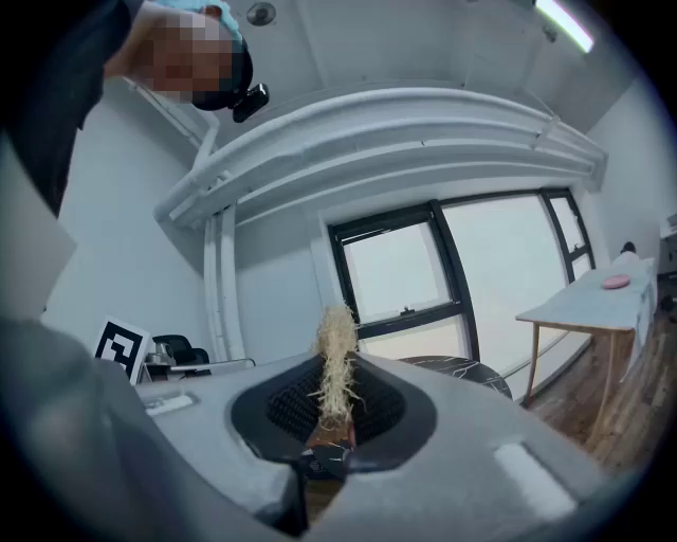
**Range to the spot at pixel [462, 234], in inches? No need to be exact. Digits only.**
45

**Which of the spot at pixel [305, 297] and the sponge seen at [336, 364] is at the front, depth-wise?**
sponge seen at [336, 364]

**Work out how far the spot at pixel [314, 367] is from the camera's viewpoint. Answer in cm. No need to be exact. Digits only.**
8

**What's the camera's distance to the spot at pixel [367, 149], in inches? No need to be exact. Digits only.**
32

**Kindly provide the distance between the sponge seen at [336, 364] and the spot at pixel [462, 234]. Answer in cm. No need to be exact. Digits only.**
155

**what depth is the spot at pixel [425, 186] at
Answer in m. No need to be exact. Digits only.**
0.97

